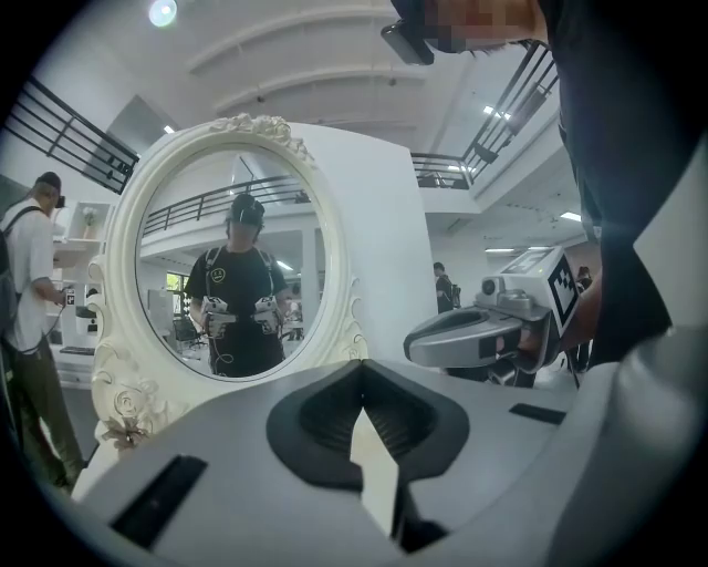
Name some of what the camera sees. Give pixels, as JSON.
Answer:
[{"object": "oval mirror", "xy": [227, 278]}]

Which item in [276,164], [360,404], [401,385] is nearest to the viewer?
[401,385]

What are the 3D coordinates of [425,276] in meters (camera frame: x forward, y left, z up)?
(0.802, -0.350, 0.029)

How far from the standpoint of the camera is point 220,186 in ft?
1.042

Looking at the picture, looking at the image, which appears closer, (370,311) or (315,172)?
(315,172)

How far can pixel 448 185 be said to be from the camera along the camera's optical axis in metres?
2.798

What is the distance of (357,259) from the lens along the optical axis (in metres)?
0.775

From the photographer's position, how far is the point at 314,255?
0.484 metres

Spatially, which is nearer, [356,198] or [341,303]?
[341,303]

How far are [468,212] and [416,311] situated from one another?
2785 millimetres

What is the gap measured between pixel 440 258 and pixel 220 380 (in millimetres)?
4220

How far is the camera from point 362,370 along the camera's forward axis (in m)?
0.096

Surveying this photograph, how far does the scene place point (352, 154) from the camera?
2.789 ft

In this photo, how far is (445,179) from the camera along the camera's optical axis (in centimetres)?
281.1

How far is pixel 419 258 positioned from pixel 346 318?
1.767ft

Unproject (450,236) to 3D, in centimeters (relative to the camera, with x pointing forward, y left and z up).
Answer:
(378.7, -238.4, 114.4)

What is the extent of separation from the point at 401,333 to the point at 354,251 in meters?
0.445

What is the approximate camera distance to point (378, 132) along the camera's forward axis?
3610 mm
